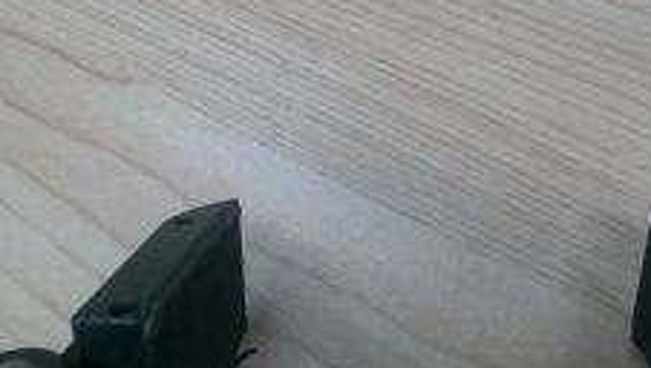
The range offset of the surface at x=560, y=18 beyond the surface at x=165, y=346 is 7.3 cm.
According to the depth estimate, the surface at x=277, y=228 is 11.8 cm from the camera.
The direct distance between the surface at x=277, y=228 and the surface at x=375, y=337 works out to 2.8 cm.
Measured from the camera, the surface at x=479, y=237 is 11.3 cm away.
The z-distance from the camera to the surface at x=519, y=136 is 12.4 cm.
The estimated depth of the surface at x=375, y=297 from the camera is 10.8 cm.
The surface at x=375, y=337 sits 10.5 cm from the camera.
